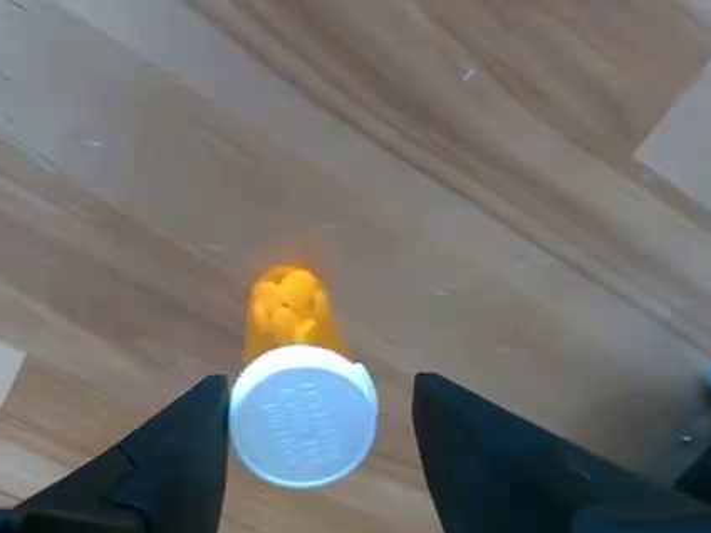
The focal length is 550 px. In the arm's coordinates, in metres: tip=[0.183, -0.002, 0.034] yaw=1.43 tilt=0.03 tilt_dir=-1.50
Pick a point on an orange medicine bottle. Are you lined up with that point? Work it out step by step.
Orange medicine bottle: pixel (299, 389)
Where the gripper would land: (332, 395)
Offset right in the picture: about -0.007 m
Offset up in the picture: about 0.009 m
Picture right, in the arm's axes = (cos(yaw), sin(yaw)) = (cos(1.43), sin(1.43)) = (0.140, 0.990)
Picture up, in the arm's axes = (-sin(yaw), cos(yaw)) = (-0.990, 0.140)
Move = offset right * picture right + offset up * picture up = -0.007 * (0.140, 0.990) + 0.009 * (-0.990, 0.140) = (-0.010, -0.006) m
Target = tip + move = (0.183, -0.002) + (-0.010, -0.006) = (0.173, -0.008) m
Distance to move = sqrt((-0.010)^2 + (-0.006)^2) = 0.012 m
Lined up (within 0.02 m)? 0.012 < 0.02, so yes
